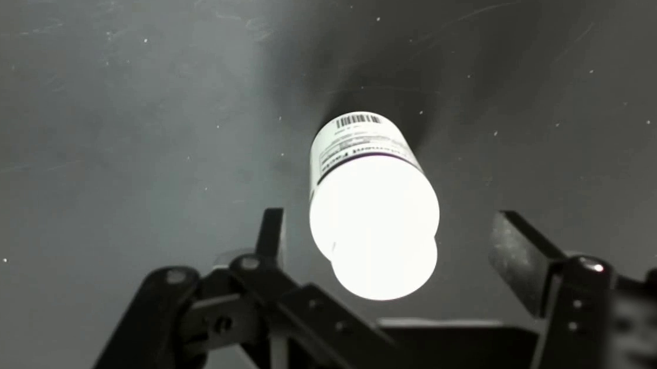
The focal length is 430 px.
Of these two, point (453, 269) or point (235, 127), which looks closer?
point (235, 127)

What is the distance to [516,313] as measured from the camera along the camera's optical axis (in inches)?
12.49

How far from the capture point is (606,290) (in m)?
0.10

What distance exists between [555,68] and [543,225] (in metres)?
0.10

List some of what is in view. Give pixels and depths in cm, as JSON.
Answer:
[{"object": "label", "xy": [361, 138], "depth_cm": 20.1}]

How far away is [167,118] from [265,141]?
5.6 cm

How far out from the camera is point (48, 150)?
24.4cm

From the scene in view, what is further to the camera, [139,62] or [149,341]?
[139,62]

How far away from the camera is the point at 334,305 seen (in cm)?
9.4

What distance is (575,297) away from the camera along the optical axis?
3.90 inches

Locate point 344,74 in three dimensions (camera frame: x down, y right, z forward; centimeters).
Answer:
(-6.0, 0.8, 23.2)

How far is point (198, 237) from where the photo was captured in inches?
10.84

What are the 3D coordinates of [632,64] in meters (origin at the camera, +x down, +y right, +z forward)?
(-0.065, 0.164, 0.238)

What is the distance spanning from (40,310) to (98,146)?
0.463ft

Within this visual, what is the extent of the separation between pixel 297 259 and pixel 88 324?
16.1 centimetres

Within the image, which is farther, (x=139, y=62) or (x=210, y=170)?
(x=210, y=170)

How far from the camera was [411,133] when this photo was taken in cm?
25.0

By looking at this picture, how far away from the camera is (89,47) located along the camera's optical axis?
0.22m
